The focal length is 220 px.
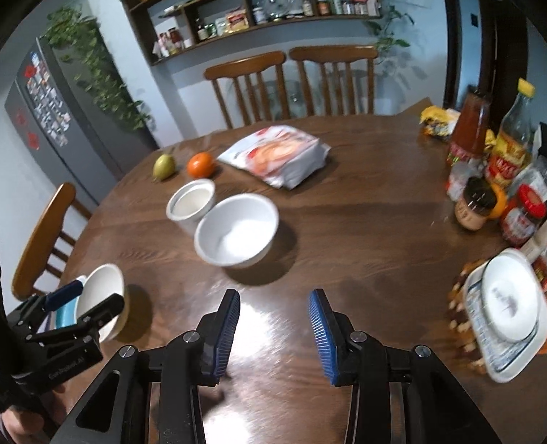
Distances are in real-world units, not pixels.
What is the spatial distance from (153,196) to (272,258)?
1.174 feet

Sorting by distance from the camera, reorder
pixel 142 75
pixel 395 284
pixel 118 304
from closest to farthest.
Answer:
pixel 118 304 < pixel 395 284 < pixel 142 75

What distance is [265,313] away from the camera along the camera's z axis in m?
0.256

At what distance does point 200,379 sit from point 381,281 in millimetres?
247

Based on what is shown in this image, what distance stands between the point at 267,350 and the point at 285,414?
0.264 feet

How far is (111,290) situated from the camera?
0.946 feet

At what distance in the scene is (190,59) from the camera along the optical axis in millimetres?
1051

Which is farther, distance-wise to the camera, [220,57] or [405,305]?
[220,57]

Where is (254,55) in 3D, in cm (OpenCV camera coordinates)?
(-11.4, -97.4, 102.4)

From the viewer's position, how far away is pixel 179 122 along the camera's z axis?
1.300m

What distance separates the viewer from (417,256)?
253mm

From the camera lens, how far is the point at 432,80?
904 millimetres

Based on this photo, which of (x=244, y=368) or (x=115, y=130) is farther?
(x=115, y=130)

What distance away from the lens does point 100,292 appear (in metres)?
0.290

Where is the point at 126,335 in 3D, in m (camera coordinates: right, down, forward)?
(-0.238, 0.178, 0.267)

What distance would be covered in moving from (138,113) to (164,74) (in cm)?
31.0

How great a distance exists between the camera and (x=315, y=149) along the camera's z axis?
1.163 ft
